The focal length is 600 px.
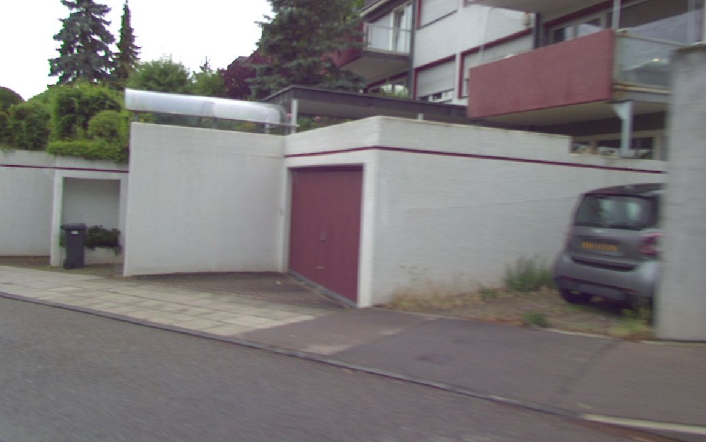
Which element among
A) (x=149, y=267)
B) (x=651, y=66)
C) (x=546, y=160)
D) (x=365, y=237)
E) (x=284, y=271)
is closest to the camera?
(x=365, y=237)

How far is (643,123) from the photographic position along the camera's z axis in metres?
11.9

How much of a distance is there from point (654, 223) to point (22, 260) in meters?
13.6

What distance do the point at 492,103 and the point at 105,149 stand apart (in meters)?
8.54

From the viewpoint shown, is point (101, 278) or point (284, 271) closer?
point (101, 278)

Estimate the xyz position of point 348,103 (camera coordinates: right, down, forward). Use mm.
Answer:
(-111, -2540, 13383)

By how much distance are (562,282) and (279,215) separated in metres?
6.25

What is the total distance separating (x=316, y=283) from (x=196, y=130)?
3.76 m

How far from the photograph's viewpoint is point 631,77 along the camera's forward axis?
10.1m

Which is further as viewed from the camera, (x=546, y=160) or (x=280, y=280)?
(x=280, y=280)

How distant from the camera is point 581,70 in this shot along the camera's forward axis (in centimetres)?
1066

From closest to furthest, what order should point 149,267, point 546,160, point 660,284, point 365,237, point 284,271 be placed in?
point 660,284
point 365,237
point 546,160
point 149,267
point 284,271

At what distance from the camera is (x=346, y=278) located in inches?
381

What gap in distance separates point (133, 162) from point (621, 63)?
877 centimetres

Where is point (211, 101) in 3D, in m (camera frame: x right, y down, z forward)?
(-2.99, -2.45, 12.55)

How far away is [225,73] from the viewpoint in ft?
101

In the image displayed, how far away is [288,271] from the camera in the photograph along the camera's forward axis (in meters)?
12.2

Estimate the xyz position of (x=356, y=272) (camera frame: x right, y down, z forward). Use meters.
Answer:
(0.04, 0.76, 9.30)

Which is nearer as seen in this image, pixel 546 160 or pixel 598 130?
pixel 546 160

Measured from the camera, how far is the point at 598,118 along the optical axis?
511 inches

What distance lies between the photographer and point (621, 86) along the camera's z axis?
1000cm

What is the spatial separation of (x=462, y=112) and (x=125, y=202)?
796 centimetres

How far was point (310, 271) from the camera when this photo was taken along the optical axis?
11.2 meters
